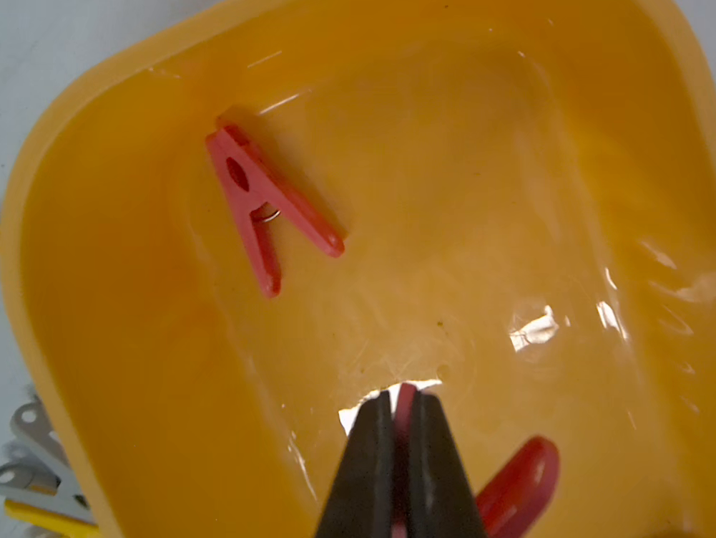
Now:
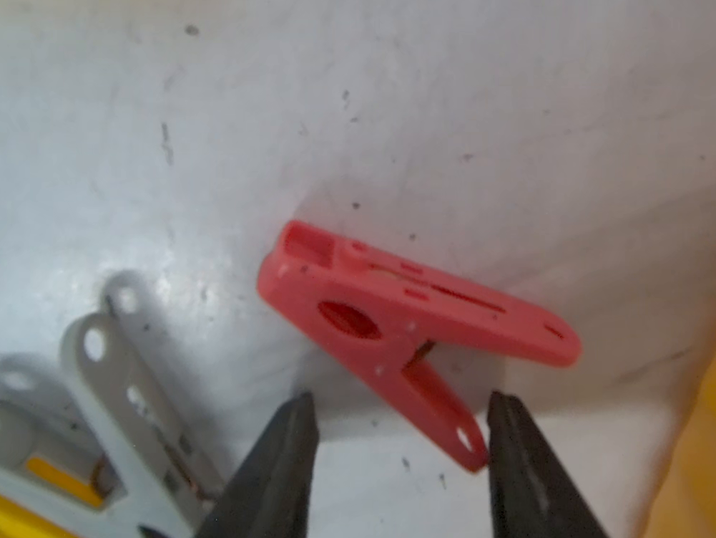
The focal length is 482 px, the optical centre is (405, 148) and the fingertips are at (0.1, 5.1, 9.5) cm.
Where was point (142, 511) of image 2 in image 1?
[71, 487]
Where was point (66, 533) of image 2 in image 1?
[46, 511]
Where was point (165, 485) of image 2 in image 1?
[73, 470]
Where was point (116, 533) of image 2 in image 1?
[65, 503]
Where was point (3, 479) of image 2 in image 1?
[18, 493]
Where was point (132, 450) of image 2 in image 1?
[57, 460]
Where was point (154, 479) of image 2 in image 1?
[69, 470]
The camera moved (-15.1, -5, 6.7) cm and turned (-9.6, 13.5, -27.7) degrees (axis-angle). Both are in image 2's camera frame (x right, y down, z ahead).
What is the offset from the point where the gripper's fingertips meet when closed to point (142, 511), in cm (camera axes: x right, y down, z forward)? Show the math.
Same point in image 1: (71, 487)
Lens distortion: small
With the camera's turn undone = (71, 487) rotated by (9.6, -13.5, 27.7) degrees = (-227, 202)
Parallax in x = -227 - 142 = -369 px
Pixels from centre = -227 - 405 = -632 px
Depth = (focal length * move right - pixels from centre * move ahead) / parallax = (482 * (-15.1) - (-632) * 6.7) / (-369) = (-7278.2 - (-4234.4)) / (-369) = -3043.8 / (-369) = 8.2 cm
Right of the camera ≈ -4.5 cm
Down from the camera ≈ 5.8 cm
Offset = (right, down, depth) - fingertips = (-4.5, 5.8, 8.2) - (0.1, 5.1, 9.5) = (-4.6, 0.7, -1.3) cm
Between the fingers? maybe
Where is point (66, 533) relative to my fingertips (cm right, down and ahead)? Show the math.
Same point in image 1: (46, 511)
Lens distortion: small
With the camera's turn undone = (46, 511) rotated by (9.6, -13.5, 27.7) degrees = (-273, 214)
Parallax in x = -273 - 66 = -339 px
Pixels from centre = -273 - 405 = -678 px
Depth = (focal length * move right - pixels from centre * move ahead) / parallax = (482 * (-15.1) - (-678) * 6.7) / (-339) = (-7278.2 - (-4542.6)) / (-339) = -2735.6 / (-339) = 8.1 cm
Right of the camera ≈ -5.7 cm
Down from the camera ≈ 6.0 cm
Offset = (right, down, depth) - fingertips = (-5.7, 6.0, 8.1) - (0.1, 5.1, 9.5) = (-5.8, 0.9, -1.4) cm
Between the fingers? no
